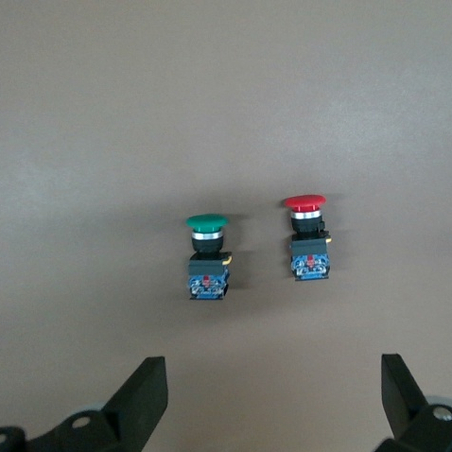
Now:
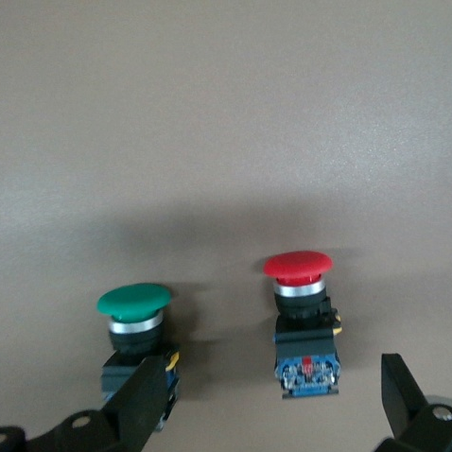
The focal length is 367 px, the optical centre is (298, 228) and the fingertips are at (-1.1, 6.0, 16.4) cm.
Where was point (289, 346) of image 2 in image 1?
[299, 249]
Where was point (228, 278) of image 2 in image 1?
[261, 211]
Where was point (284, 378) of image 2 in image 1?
[296, 268]
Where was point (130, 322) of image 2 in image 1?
[205, 233]
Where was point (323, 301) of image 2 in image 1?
[320, 222]
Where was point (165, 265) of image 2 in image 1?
[222, 203]
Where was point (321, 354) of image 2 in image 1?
[318, 254]
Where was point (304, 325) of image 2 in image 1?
[308, 236]
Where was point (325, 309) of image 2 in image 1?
[321, 228]
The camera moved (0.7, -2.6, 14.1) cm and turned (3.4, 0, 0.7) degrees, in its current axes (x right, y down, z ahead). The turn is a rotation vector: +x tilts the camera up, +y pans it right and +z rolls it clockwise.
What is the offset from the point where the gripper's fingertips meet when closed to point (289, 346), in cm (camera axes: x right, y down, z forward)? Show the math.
In image 1: (299, 249)
Lens distortion: small
Without the rotation = (299, 249) rotated by (-3.4, 0, -0.7) degrees = (299, 271)
Parallax in y = 271 − 346 = -75 px
Pixels from centre = 271 − 228 = 43 px
Depth = (focal length × move down − pixels from centre × move ahead) ÷ parallax = (367 × (-2.6) − 43 × 14.1) ÷ (-75) = (-954.2 − 606.3) ÷ (-75) = -1560.5 ÷ (-75) = 20.8 cm
Right of the camera = (x − centre x) × depth ÷ focal length = (289 − 298) × 20.8 ÷ 367 = -0.5 cm
Down from the camera = (y − centre y) × depth ÷ focal length = (346 − 228) × 20.8 ÷ 367 = 6.7 cm
From the fingertips = (right, down, depth) − fingertips = (-0.5, 6.7, 20.8) − (-1.1, 6.0, 16.4) = (0.6, 0.7, 4.4) cm
Is that point where the fingertips would close? no
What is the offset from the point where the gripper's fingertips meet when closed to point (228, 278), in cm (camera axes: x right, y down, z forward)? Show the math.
In image 1: (261, 211)
Lens distortion: small
Without the rotation = (261, 211) rotated by (-3.4, 0, -0.7) degrees = (261, 233)
Parallax in y = 233 − 278 = -45 px
Pixels from centre = 233 − 228 = 5 px
Depth = (focal length × move down − pixels from centre × move ahead) ÷ parallax = (367 × (-2.6) − 5 × 14.1) ÷ (-45) = (-954.2 − 70.5) ÷ (-45) = -1024.7 ÷ (-45) = 22.8 cm
Right of the camera = (x − centre x) × depth ÷ focal length = (228 − 298) × 22.8 ÷ 367 = -4.3 cm
Down from the camera = (y − centre y) × depth ÷ focal length = (278 − 228) × 22.8 ÷ 367 = 3.1 cm
From the fingertips = (right, down, depth) − fingertips = (-4.3, 3.1, 22.8) − (-1.1, 6.0, 16.4) = (-3.2, -2.9, 6.4) cm
Is that point where the fingertips would close? no
